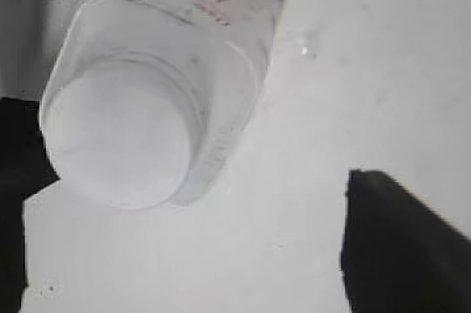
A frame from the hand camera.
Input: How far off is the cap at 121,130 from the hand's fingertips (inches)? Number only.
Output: 2
